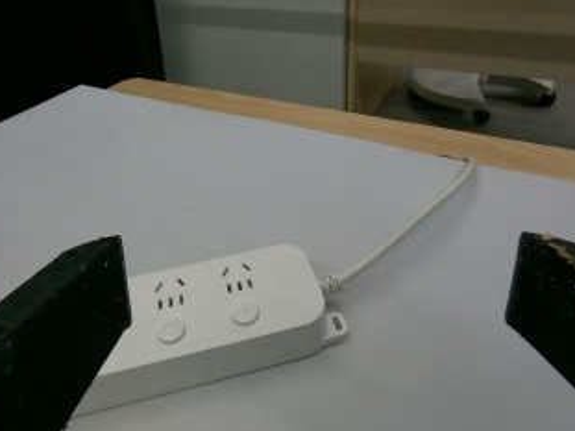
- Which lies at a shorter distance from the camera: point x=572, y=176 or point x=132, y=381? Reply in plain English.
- Looks like point x=132, y=381.
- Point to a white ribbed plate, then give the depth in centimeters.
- This image doesn't seem to have a white ribbed plate in it.
